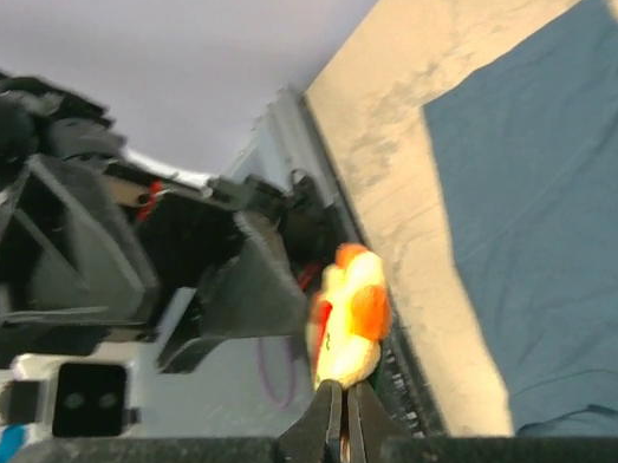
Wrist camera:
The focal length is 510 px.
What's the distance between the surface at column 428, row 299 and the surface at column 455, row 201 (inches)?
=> Around 3.9 in.
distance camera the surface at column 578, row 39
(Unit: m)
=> Around 0.432 m.
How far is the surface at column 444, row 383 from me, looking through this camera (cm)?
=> Around 43.6 cm.
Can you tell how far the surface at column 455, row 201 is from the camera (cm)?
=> Around 48.6 cm.
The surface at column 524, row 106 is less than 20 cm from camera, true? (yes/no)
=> No.
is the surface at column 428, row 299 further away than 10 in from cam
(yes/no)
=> Yes.
